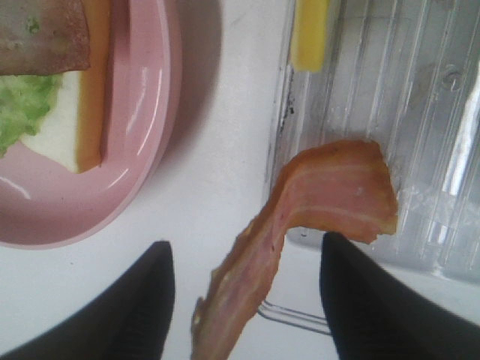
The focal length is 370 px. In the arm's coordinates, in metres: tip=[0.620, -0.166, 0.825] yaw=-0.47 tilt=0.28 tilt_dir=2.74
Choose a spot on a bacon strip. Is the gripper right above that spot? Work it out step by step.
Bacon strip: at (330, 202)
Spot straight below the gripper: (240, 263)
Gap right in the image ~ 0.026 m
Gap up in the image ~ -0.006 m, after correcting for the viewing angle (in raw pixels, the point is above the landing spot)
Image right, in the arm's axes = (cos(yaw), sin(yaw)) = (cos(-0.47), sin(-0.47)) = (0.892, -0.453)
Image up, in the arm's axes = (-sin(yaw), cos(yaw)) = (0.453, 0.892)
Move = gap right * image right + gap up * image up = 0.026 * (0.892, -0.453) + (-0.006) * (0.453, 0.892) = (0.020, -0.017) m
Target = tip + move = (0.620, -0.166) + (0.020, -0.017) = (0.640, -0.183) m
Length of the move = sqrt(0.020**2 + (-0.017)**2) = 0.026 m
Lined up (within 0.02 m)? 0.026 >= 0.02, so no
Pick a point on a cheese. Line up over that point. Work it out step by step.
Cheese: at (310, 33)
Spot straight below the gripper: (240, 263)
Gap right in the image ~ 0.016 m
Gap up in the image ~ 0.070 m
Image right, in the arm's axes = (cos(yaw), sin(yaw)) = (cos(-0.47), sin(-0.47)) = (0.892, -0.453)
Image up, in the arm's axes = (-sin(yaw), cos(yaw)) = (0.453, 0.892)
Move = gap right * image right + gap up * image up = 0.016 * (0.892, -0.453) + 0.070 * (0.453, 0.892) = (0.046, 0.055) m
Target = tip + move = (0.620, -0.166) + (0.046, 0.055) = (0.666, -0.111) m
Length of the move = sqrt(0.046**2 + 0.055**2) = 0.072 m
Lined up before the move (within 0.02 m)? 0.072 >= 0.02, so no
